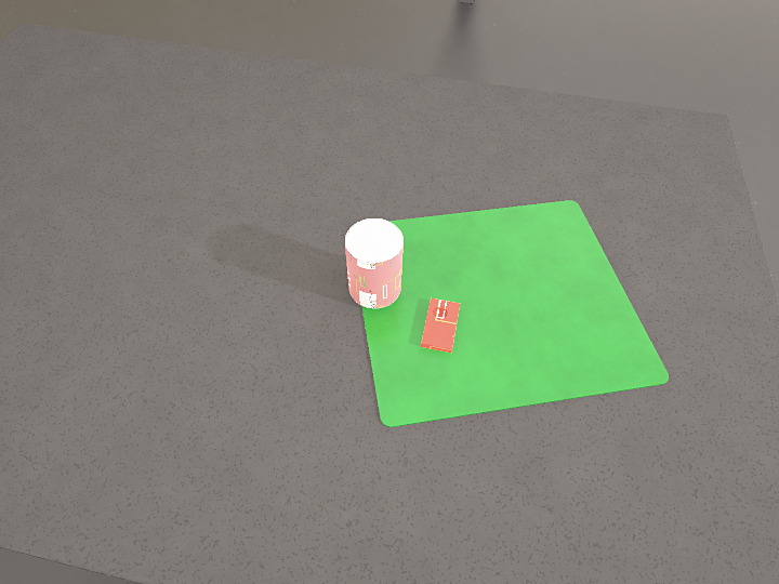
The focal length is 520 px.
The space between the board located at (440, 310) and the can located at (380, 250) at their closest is 4.4 cm.
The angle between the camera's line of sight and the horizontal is 54 degrees.
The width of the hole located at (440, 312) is 2.0 cm.
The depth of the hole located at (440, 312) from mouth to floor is 0.6 cm.
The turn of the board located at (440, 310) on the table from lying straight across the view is 78 degrees.
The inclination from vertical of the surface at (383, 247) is 90 degrees.
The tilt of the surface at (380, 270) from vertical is 0 degrees.
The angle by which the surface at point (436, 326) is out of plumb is 90 degrees.
